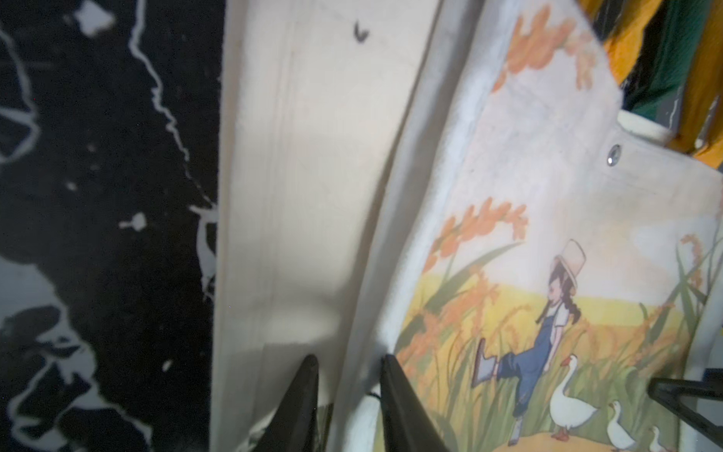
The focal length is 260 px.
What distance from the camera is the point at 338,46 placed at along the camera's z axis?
0.070m

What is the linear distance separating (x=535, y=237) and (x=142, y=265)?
164 mm

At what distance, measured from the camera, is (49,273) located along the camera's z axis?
5.7 centimetres

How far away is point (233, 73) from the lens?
66 millimetres

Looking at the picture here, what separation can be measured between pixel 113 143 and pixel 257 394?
0.270ft

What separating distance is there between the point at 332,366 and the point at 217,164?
0.257 feet

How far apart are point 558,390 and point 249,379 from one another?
21.9 cm

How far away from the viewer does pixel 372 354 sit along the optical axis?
9.6 cm

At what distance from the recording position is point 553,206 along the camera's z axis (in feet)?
0.455

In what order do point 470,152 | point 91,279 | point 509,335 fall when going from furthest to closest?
point 509,335, point 470,152, point 91,279

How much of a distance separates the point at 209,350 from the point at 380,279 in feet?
0.199

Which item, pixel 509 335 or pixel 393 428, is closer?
pixel 393 428

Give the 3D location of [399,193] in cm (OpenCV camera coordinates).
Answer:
(1.3, -1.1, 9.2)

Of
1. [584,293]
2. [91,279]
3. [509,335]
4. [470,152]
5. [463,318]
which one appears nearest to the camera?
[91,279]

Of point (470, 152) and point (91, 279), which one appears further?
point (470, 152)

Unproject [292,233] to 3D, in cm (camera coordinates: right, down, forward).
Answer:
(-2.2, 0.2, 8.3)

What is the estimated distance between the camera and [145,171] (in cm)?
6.2

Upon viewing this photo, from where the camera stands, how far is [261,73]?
0.220 feet

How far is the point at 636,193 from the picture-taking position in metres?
0.183

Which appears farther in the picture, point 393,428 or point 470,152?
point 470,152

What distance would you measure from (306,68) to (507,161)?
85 mm

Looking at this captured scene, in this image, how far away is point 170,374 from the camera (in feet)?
0.248

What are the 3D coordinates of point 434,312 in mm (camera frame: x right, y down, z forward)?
(33, 37, 120)
